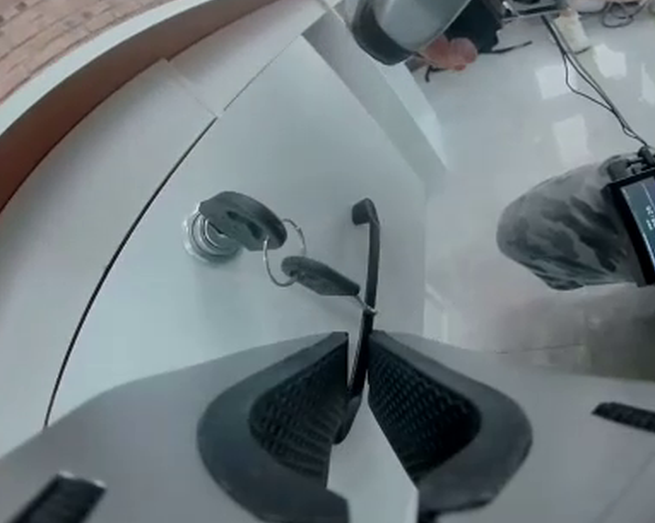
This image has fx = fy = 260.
Question: how far away is the point at (359, 241) from the camera in this shot
Use centimeters.
Answer: approximately 35.9 cm

Question: Could you estimate how far the point at (279, 11) is from the camera? Use centimeters.
Answer: approximately 33.8 cm

Question: The point at (253, 272) — depth? Use centimeters.
Answer: approximately 23.8 cm

Question: What's the distance from my viewpoint to the point at (477, 267)? Use centimeters.
Answer: approximately 63.7 cm

Question: Which one's further back, the point at (129, 108) or the point at (573, 238)?
Answer: the point at (573, 238)

Question: What depth would a depth sensor at the camera report for the point at (395, 117)? Use centimeters.
Answer: approximately 69.1 cm

